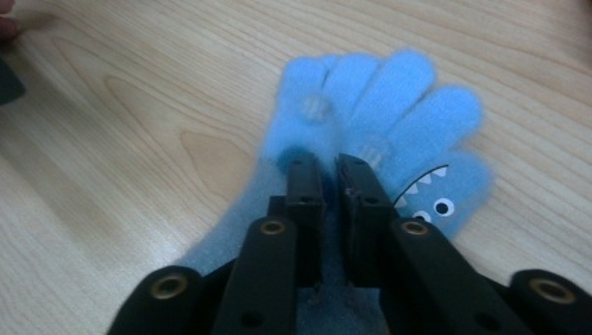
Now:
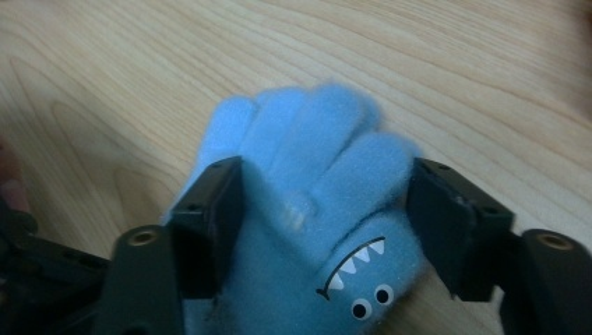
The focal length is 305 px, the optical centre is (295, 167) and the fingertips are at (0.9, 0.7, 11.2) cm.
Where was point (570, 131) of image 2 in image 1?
[583, 82]
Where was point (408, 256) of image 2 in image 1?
[472, 176]
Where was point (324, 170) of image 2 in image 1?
[400, 119]
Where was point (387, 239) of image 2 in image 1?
[451, 166]
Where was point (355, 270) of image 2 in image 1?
[417, 191]
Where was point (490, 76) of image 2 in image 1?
[511, 40]
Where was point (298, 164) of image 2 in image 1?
[377, 111]
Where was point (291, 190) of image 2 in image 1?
[370, 133]
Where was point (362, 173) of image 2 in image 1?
[434, 122]
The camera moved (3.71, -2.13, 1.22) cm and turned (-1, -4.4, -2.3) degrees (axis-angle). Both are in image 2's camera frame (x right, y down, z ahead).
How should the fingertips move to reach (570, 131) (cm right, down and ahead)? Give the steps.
In image 1: (583, 82)
Lens distortion: small
Without the rotation = (583, 82) rotated by (1, 4.4, 2.3) degrees = (636, 82)
Parallax in x = 636 − 570 = 66 px
Pixels from centre = 636 − 295 = 341 px
Depth = (focal length × move right − pixels from centre × move ahead) / parallax = (305 × 3.71 − 341 × 1.22) / 66 = (1131.55 − 416.02) / 66 = 715.53 / 66 = 10.8 cm
Right of the camera ≈ 9.9 cm
Down from the camera ≈ -1.3 cm
From the fingertips = (right, down, depth) − fingertips = (9.9, -1.3, 10.8) − (0.9, 0.7, 11.2) = (9.0, -2.0, -0.4) cm
Between the fingers? no
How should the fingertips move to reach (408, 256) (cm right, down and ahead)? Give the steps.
In image 1: (472, 176)
Lens distortion: small
Without the rotation = (472, 176) rotated by (1, 4.4, 2.3) degrees = (504, 179)
Parallax in x = 504 − 408 = 96 px
Pixels from centre = 504 − 295 = 209 px
Depth = (focal length × move right − pixels from centre × move ahead) / parallax = (305 × 3.71 − 209 × 1.22) / 96 = (1131.55 − 254.98) / 96 = 876.57 / 96 = 9.1 cm
Right of the camera = (x − centre x) × depth / focal length = (408 − 295) × 9.1 / 305 = 3.4 cm
Down from the camera = (y − centre y) × depth / focal length = (256 − 167) × 9.1 / 305 = 2.7 cm
From the fingertips = (right, down, depth) − fingertips = (3.4, 2.7, 9.1) − (0.9, 0.7, 11.2) = (2.5, 2.0, -2.1) cm
Between the fingers? maybe
